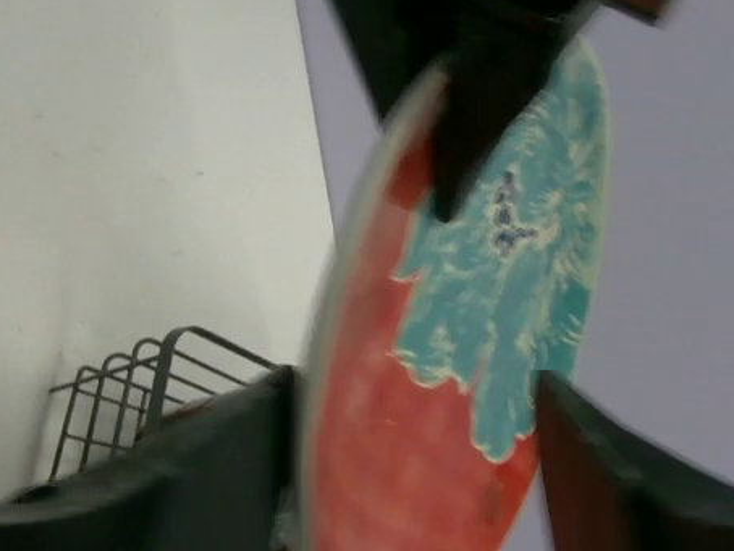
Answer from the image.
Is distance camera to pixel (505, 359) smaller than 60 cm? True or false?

true

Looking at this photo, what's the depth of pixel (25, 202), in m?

about 0.449 m

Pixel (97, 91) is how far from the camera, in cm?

about 52.2 cm

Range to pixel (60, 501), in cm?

about 7.5 cm

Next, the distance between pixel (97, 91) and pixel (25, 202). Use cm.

about 12.1 cm

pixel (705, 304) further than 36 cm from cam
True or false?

true

